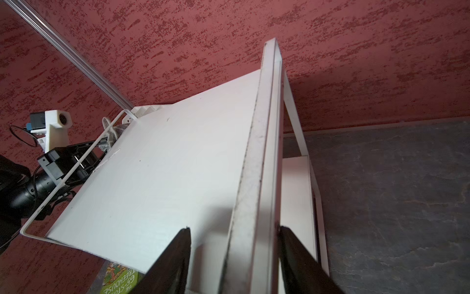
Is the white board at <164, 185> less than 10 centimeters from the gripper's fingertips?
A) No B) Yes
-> B) Yes
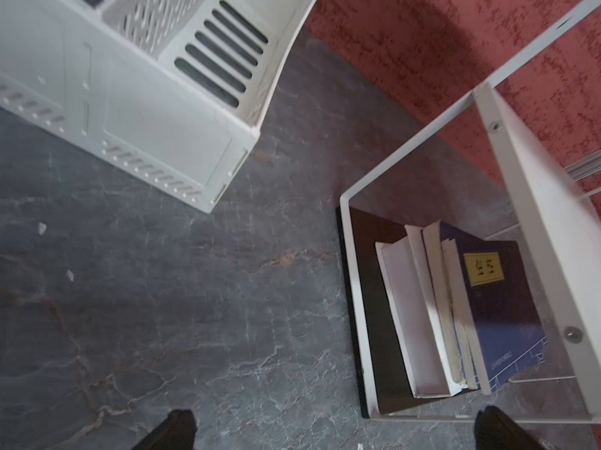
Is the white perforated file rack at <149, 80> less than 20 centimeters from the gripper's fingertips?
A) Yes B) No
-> A) Yes
